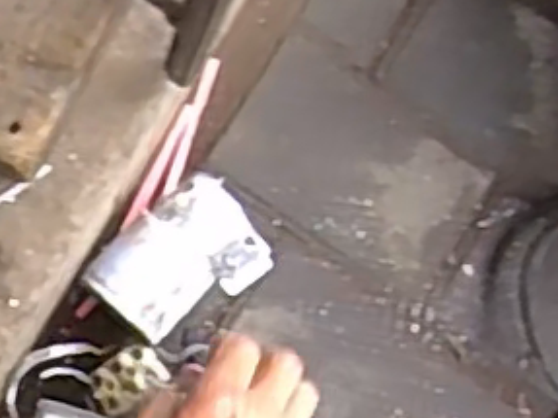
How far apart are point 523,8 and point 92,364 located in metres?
0.411

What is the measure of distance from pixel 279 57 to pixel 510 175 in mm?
188

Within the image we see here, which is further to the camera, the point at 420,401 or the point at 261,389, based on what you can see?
the point at 420,401

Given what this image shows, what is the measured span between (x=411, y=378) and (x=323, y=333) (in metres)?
0.070

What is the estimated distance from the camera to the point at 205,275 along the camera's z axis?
0.714 metres

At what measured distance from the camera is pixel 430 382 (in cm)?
79.6

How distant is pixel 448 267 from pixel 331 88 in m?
0.152

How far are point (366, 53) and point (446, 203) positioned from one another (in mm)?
121

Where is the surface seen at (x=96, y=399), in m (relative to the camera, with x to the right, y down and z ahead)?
(-0.118, 0.123, 0.715)

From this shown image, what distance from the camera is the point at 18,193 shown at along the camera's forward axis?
1.848ft

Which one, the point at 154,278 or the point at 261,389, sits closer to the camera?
the point at 261,389

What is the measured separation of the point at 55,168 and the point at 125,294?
0.480 ft

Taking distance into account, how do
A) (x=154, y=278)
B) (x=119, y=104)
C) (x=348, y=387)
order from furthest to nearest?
(x=348, y=387) → (x=154, y=278) → (x=119, y=104)

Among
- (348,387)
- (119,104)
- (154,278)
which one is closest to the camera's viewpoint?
(119,104)

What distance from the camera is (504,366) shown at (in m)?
0.808

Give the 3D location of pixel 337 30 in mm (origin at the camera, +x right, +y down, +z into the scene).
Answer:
(41, -127, 816)

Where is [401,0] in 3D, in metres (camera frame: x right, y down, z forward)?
(0.088, -0.151, 0.835)

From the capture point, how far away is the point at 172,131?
31.13 inches

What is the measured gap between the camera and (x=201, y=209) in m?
0.713

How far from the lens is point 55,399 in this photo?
0.716 m

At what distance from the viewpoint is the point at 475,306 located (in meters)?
0.809

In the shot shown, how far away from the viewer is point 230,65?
80.2cm
